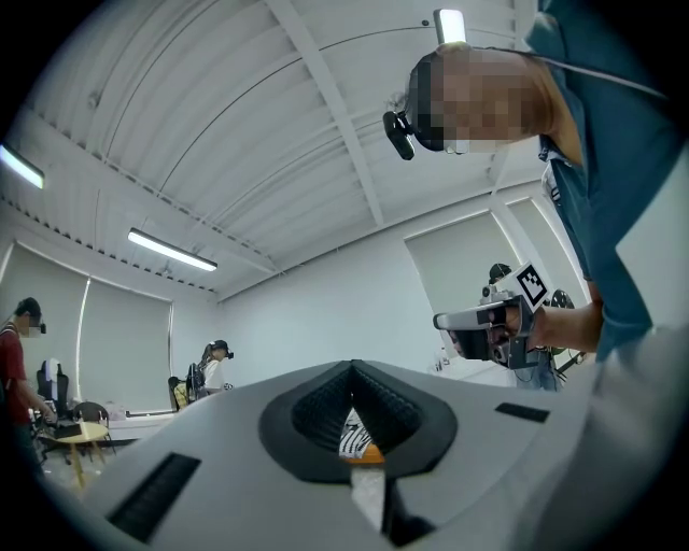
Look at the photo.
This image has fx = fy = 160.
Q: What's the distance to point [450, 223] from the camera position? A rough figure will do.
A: 2.0m
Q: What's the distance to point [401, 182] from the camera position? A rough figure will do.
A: 1.7m
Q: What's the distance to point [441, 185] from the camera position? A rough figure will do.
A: 1.8m
